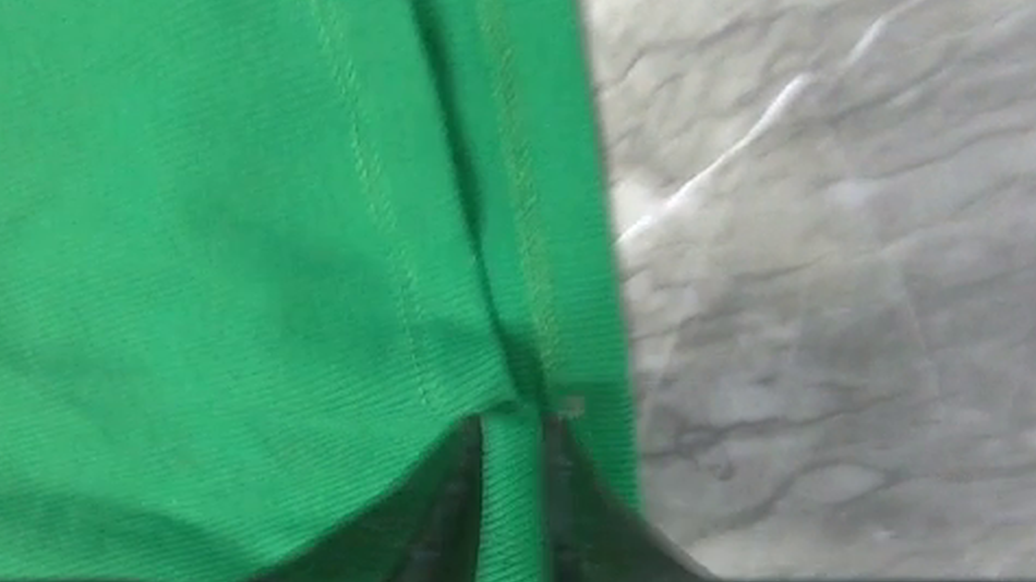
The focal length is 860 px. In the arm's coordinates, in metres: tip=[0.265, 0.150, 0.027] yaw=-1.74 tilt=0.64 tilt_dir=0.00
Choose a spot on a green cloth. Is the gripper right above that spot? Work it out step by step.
Green cloth: at (214, 201)
Where the gripper would land: (522, 415)
Error right in the picture ~ -0.058 m
Error up in the picture ~ 0.039 m
Picture right, in the arm's axes = (cos(yaw), sin(yaw)) = (cos(-1.74), sin(-1.74)) = (-0.168, -0.986)
Picture up, in the arm's axes = (-sin(yaw), cos(yaw)) = (0.986, -0.168)
Move = error right * picture right + error up * picture up = -0.058 * (-0.168, -0.986) + 0.039 * (0.986, -0.168) = (0.048, 0.051) m
Goal = tip + move = (0.265, 0.150) + (0.048, 0.051) = (0.313, 0.201) m
Distance to move = sqrt(0.048**2 + 0.051**2) = 0.070 m
Lined up (within 0.02 m)? 0.070 >= 0.02, so no
